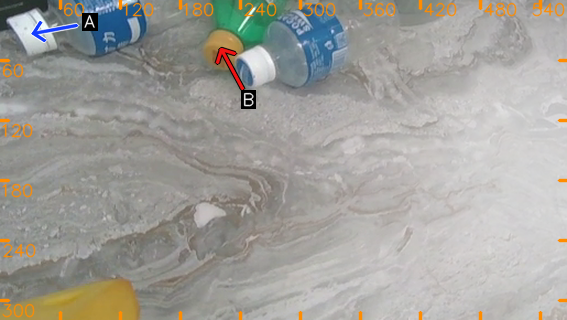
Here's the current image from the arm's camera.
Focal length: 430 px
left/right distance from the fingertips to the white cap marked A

Estimate: 23.8 cm left.

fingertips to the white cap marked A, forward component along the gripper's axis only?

About 25.2 cm, forward only.

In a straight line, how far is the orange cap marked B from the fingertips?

Approximately 30.0 cm.

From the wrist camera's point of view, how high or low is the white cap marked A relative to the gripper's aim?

You need 0.6 cm up.

